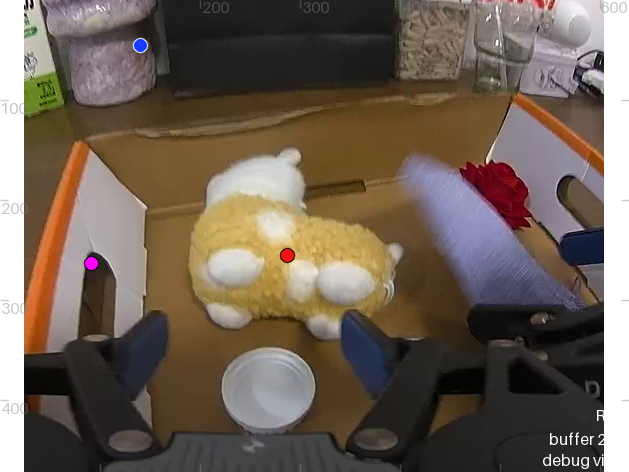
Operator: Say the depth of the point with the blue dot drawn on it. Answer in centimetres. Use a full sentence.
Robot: Relative to the camera, the point with the blue dot drawn on it sits at a depth of 42.0 cm.
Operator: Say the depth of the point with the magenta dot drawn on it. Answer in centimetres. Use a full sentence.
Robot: From where the picture was taken, the point with the magenta dot drawn on it is about 18.1 cm away.
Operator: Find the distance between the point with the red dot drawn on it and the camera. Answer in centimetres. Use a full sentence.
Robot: Along the camera's viewing axis, the point with the red dot drawn on it is 19.2 cm out.
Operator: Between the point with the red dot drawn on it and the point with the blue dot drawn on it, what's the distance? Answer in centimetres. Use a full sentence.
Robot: The direct distance between the point with the red dot drawn on it and the point with the blue dot drawn on it works out to 37.2 cm.
